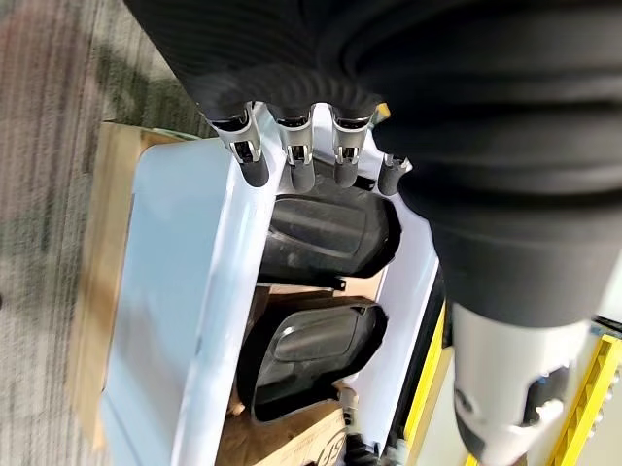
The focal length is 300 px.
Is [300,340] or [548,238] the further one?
[300,340]

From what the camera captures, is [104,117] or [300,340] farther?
[104,117]

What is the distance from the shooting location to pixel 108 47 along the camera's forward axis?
0.483m

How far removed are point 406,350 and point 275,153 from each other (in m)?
0.455

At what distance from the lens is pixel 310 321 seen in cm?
39.4

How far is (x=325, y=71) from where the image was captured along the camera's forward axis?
0.228ft

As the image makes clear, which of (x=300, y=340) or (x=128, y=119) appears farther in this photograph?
(x=128, y=119)

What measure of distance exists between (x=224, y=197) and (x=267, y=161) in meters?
0.035

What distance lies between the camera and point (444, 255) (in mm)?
66

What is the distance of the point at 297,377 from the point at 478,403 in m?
0.370

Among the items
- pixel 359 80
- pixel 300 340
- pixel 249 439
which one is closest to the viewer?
pixel 359 80

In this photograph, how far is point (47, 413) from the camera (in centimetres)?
56.1

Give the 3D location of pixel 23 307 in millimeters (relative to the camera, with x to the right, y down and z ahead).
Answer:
(-484, 94, 499)

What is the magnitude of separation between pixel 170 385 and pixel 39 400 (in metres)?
0.491

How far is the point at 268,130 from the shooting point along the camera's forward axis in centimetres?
18.4

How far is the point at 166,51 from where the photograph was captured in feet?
0.238

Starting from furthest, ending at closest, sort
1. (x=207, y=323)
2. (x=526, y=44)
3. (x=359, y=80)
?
(x=207, y=323) → (x=359, y=80) → (x=526, y=44)

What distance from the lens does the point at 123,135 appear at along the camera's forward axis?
0.431m

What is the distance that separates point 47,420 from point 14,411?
61mm

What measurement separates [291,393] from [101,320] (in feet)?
0.979

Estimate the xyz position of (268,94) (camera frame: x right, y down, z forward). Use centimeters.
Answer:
(-1.4, -4.4, 8.6)

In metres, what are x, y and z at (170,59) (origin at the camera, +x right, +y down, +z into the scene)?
(-0.036, -0.047, 0.075)

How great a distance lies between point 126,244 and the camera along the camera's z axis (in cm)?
40.9
